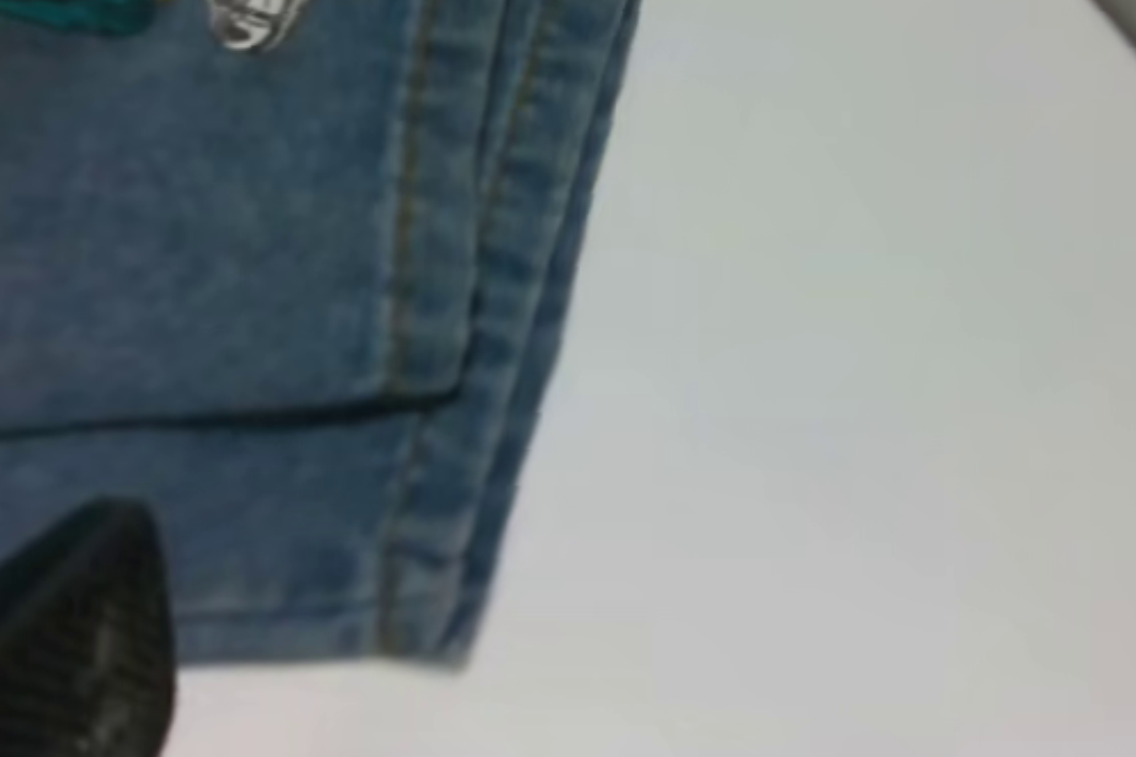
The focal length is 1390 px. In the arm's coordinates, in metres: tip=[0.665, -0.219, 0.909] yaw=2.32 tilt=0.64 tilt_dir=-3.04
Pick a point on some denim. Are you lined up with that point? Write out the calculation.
Denim: pixel (254, 297)
Where the gripper would land, going straight down: (289, 470)
Error right in the image: about -0.009 m
Error up in the image: about 0.033 m
Image right, in the arm's axes = (cos(yaw), sin(yaw)) = (cos(2.32), sin(2.32)) = (-0.681, 0.732)
Image up, in the arm's axes = (-sin(yaw), cos(yaw)) = (-0.732, -0.681)
Move = error right * image right + error up * image up = -0.009 * (-0.681, 0.732) + 0.033 * (-0.732, -0.681) = (-0.018, -0.029) m
Target = tip + move = (0.665, -0.219) + (-0.018, -0.029) = (0.647, -0.248) m
Distance to move = sqrt((-0.018)^2 + (-0.029)^2) = 0.034 m
Lined up (within 0.02 m)? 0.034 >= 0.02, so no
